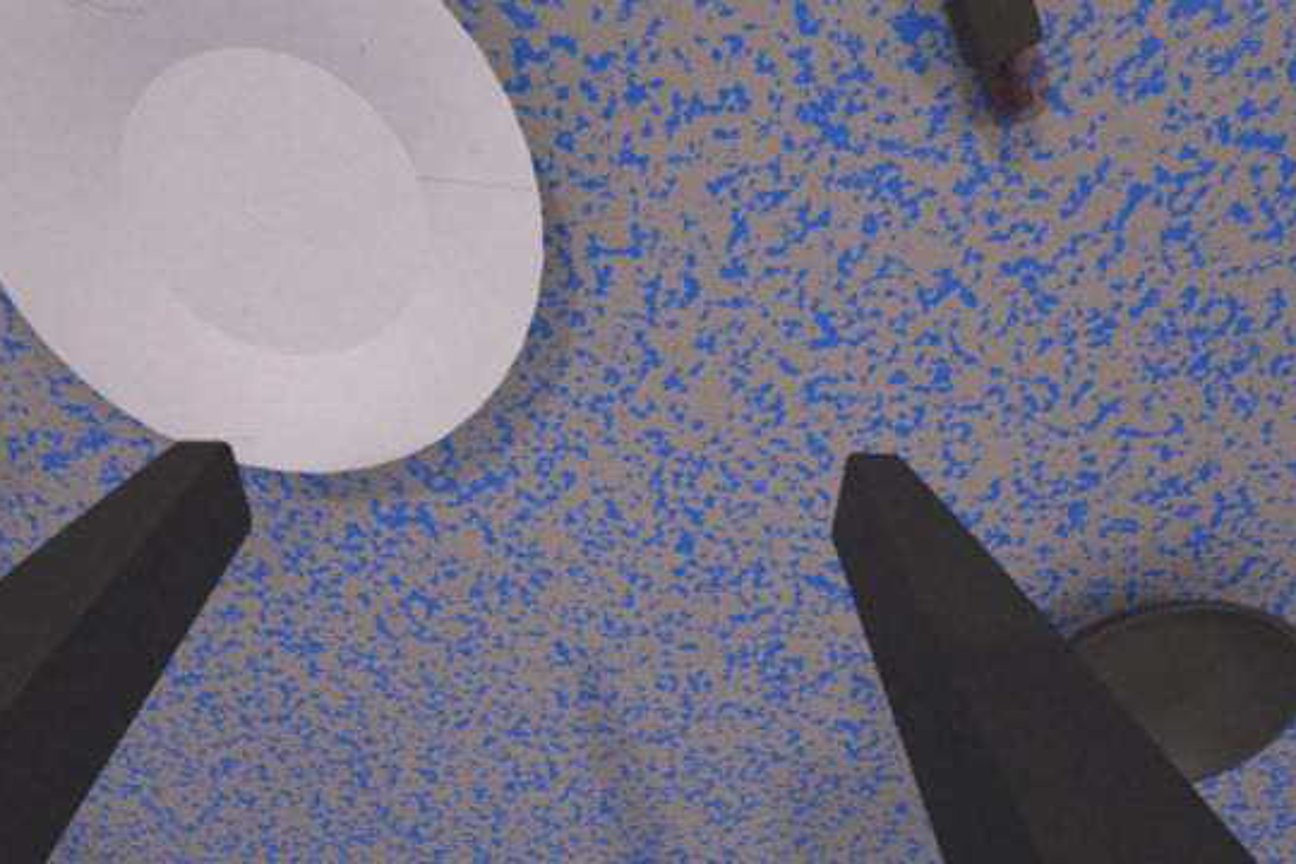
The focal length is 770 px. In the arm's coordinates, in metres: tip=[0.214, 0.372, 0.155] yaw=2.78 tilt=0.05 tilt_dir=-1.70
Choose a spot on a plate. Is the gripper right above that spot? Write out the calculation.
Plate: at (255, 214)
Going straight down, the gripper lands at: (581, 257)
Error right in the image: about -0.084 m
Error up in the image: about 0.011 m
Image right, in the arm's axes = (cos(yaw), sin(yaw)) = (cos(2.78), sin(2.78)) = (-0.935, 0.354)
Image up, in the arm's axes = (-sin(yaw), cos(yaw)) = (-0.354, -0.935)
Move = error right * image right + error up * image up = -0.084 * (-0.935, 0.354) + 0.011 * (-0.354, -0.935) = (0.075, -0.040) m
New position = tip + move = (0.214, 0.372) + (0.075, -0.040) = (0.289, 0.332) m
Distance to move = sqrt(0.075^2 + (-0.040)^2) = 0.085 m
Lined up (within 0.02 m)? 0.085 >= 0.02, so no
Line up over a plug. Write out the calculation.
Plug: at (1004, 56)
Going straight down, the gripper lands at: (581, 257)
Error right in the image: about 0.094 m
Error up in the image: about 0.049 m
Image right, in the arm's axes = (cos(yaw), sin(yaw)) = (cos(2.78), sin(2.78)) = (-0.935, 0.354)
Image up, in the arm's axes = (-sin(yaw), cos(yaw)) = (-0.354, -0.935)
Move = error right * image right + error up * image up = 0.094 * (-0.935, 0.354) + 0.049 * (-0.354, -0.935) = (-0.105, -0.013) m
New position = tip + move = (0.214, 0.372) + (-0.105, -0.013) = (0.109, 0.359) m
Distance to move = sqrt((-0.105)^2 + (-0.013)^2) = 0.106 m
Lined up to begin with (within 0.02 m)? 0.106 >= 0.02, so no
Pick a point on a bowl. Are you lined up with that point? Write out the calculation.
Bowl: at (1203, 678)
Going straight down, the gripper lands at: (581, 257)
Error right in the image: about 0.218 m
Error up in the image: about -0.145 m
Image right, in the arm's axes = (cos(yaw), sin(yaw)) = (cos(2.78), sin(2.78)) = (-0.935, 0.354)
Image up, in the arm's axes = (-sin(yaw), cos(yaw)) = (-0.354, -0.935)
Move = error right * image right + error up * image up = 0.218 * (-0.935, 0.354) + (-0.145) * (-0.354, -0.935) = (-0.153, 0.213) m
New position = tip + move = (0.214, 0.372) + (-0.153, 0.213) = (0.061, 0.585) m
Distance to move = sqrt((-0.153)^2 + 0.213^2) = 0.262 m
Lined up (within 0.02 m)? 0.262 >= 0.02, so no
